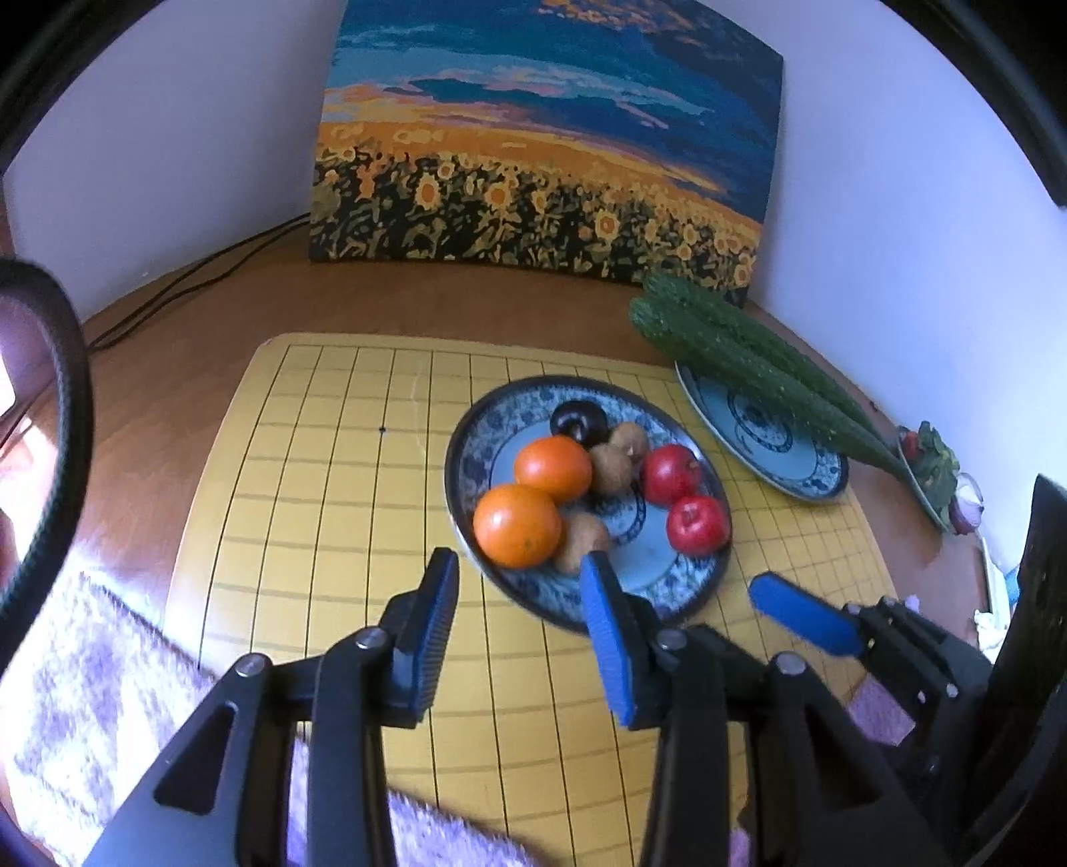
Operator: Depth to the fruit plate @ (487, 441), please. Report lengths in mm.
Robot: Around 202 millimeters.
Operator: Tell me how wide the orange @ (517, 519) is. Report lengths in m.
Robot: roughly 0.034 meters
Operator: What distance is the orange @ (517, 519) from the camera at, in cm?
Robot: That's 14.7 centimeters.
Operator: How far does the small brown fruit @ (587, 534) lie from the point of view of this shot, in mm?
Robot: It's about 158 millimeters away.
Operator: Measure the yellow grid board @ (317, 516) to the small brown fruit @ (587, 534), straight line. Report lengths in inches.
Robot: They're about 4.6 inches apart.
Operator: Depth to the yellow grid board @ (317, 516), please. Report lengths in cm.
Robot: About 16.4 centimeters.
